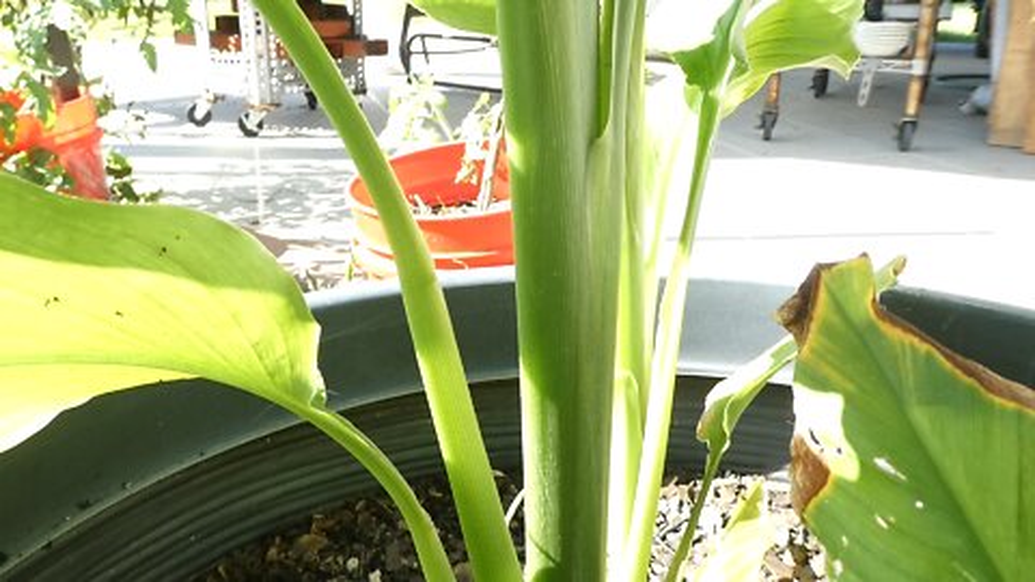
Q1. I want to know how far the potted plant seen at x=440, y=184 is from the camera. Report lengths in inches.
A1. 104.8 in.

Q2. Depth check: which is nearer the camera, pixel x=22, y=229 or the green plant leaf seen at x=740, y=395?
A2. Pixel x=22, y=229.

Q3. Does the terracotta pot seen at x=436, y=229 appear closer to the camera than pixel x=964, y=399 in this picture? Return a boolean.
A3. False

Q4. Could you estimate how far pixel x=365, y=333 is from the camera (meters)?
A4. 1.472 m.

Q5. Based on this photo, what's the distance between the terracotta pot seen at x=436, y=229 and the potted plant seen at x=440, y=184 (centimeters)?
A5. 53.7 cm.

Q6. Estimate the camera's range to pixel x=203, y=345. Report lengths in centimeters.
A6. 110.2 cm.

